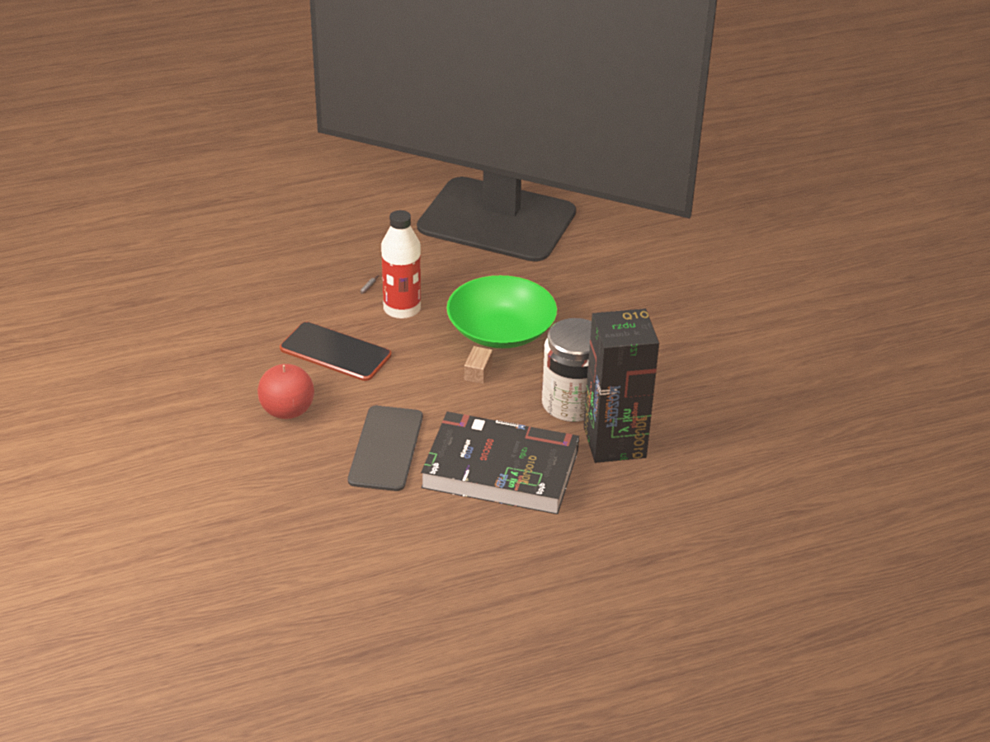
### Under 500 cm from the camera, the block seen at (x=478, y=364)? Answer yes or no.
yes

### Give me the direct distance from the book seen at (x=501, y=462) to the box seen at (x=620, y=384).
18 cm

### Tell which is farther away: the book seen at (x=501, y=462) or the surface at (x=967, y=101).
the surface at (x=967, y=101)

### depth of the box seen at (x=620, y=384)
199 cm

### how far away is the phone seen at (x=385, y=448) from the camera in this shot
207 cm

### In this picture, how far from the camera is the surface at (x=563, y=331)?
209 cm

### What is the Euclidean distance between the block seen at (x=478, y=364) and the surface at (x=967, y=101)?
117 cm

